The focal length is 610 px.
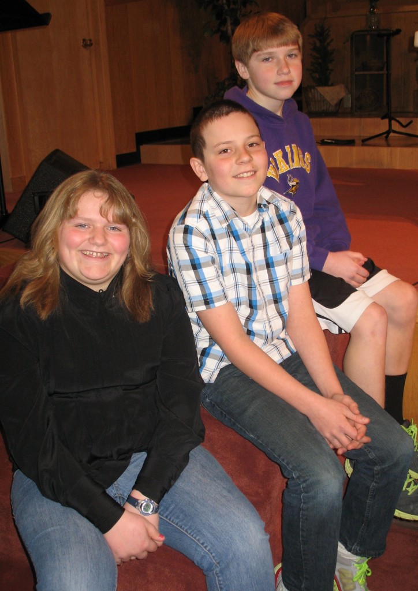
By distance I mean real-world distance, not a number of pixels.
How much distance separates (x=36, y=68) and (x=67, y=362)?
4303 millimetres

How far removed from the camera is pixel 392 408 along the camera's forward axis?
186 cm

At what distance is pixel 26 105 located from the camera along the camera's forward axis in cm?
489

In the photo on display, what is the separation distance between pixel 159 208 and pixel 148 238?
2443mm

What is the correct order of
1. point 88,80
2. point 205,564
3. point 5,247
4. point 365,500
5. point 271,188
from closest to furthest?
1. point 205,564
2. point 365,500
3. point 271,188
4. point 5,247
5. point 88,80

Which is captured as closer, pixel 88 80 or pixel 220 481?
pixel 220 481

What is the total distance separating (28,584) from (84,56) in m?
4.88

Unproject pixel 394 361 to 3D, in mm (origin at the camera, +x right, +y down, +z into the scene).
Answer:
(560, 198, 1830)

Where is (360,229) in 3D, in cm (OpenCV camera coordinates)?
(80, -34, 318)

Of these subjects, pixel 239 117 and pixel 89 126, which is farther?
pixel 89 126

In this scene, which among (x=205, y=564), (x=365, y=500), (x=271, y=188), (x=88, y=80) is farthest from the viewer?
(x=88, y=80)

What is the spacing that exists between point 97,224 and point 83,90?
4542 millimetres

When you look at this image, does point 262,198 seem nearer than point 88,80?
Yes

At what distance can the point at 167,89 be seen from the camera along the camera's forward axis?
657 cm

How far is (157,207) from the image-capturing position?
3801 mm

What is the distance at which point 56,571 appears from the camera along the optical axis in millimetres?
1040

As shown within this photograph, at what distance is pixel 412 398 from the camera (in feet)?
6.72

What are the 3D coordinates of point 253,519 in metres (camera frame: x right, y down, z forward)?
(0.09, 0.44, 1.20)

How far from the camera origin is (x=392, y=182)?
14.6ft

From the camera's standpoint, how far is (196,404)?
1.34m

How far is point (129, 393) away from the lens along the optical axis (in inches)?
50.7

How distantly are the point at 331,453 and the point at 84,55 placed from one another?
16.0ft

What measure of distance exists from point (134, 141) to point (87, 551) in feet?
18.1
